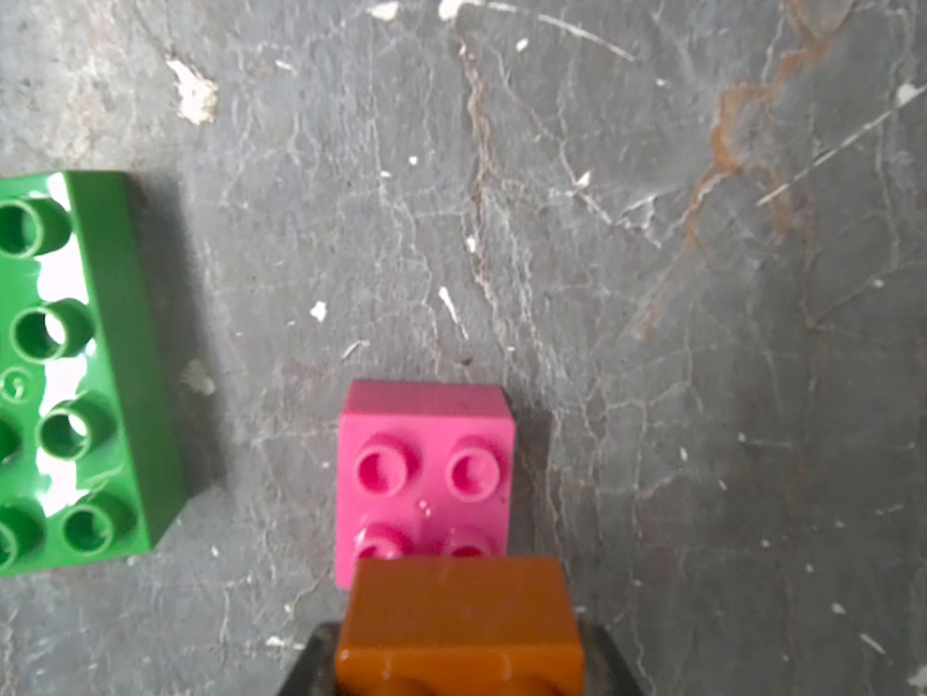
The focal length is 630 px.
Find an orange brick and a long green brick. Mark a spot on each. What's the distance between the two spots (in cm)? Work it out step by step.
Orange brick: at (462, 657), depth ≈ 8.0 cm
Long green brick: at (12, 262), depth ≈ 10.4 cm
Difference across the image ≈ 8.8 cm
Depth difference = 10.4 - 8.0 = 2.4 cm
Distance = sqrt(difference across the image^2 + depth difference^2) = sqrt(8.8^2 + 2.4^2) = 9.1 cm
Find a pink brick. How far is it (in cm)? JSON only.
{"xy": [425, 465], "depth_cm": 11.4}
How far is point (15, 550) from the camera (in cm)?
10.7
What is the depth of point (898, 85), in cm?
12.8
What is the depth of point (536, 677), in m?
0.081
